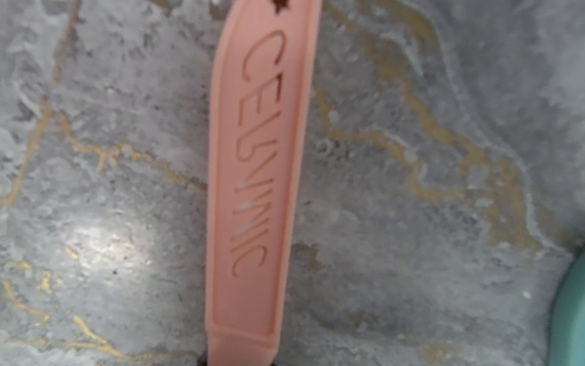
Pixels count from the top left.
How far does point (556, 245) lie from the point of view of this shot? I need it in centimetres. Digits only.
8.4
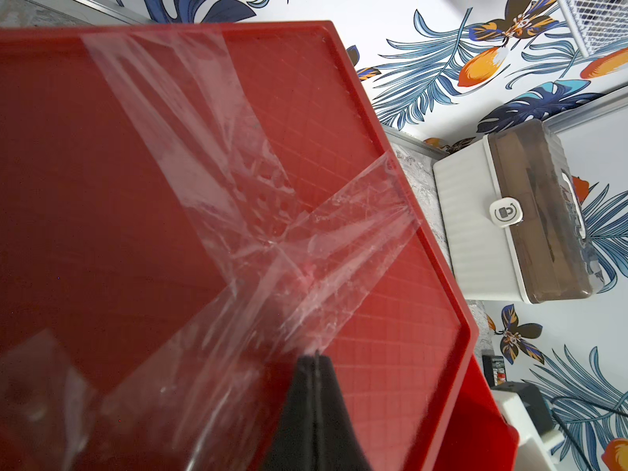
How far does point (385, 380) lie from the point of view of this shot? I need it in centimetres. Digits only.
12.1
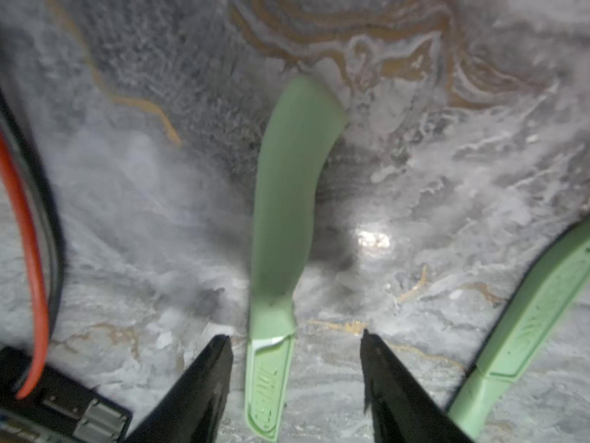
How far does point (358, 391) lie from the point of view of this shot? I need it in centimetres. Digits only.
13.9
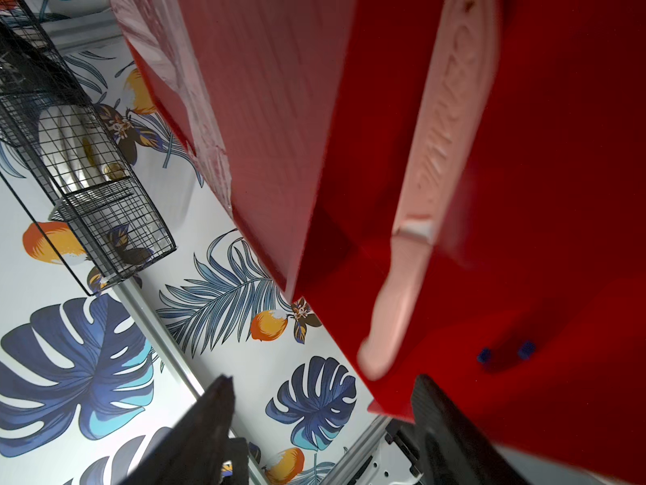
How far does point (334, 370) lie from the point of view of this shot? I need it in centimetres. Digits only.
71.1
